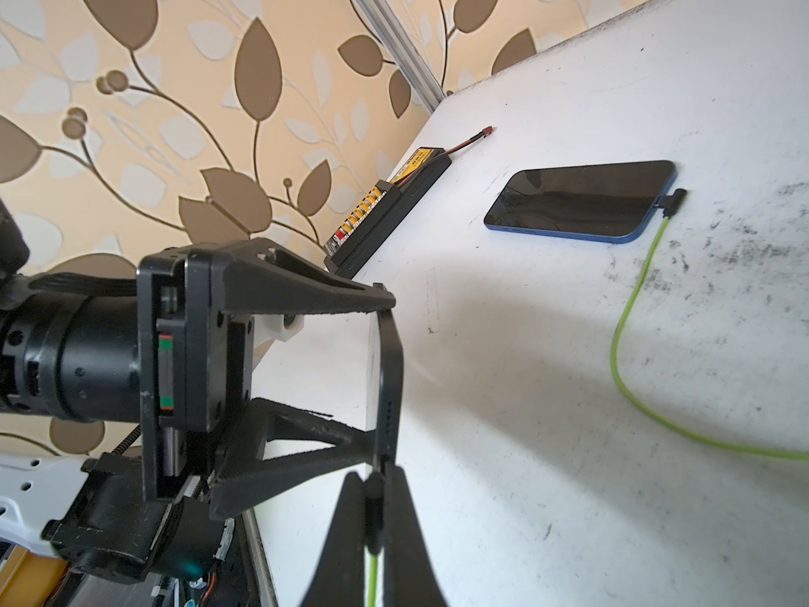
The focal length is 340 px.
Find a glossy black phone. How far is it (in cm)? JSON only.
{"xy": [586, 203], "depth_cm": 29.0}
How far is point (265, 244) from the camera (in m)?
0.180
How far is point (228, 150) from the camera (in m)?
0.602
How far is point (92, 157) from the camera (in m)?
0.513
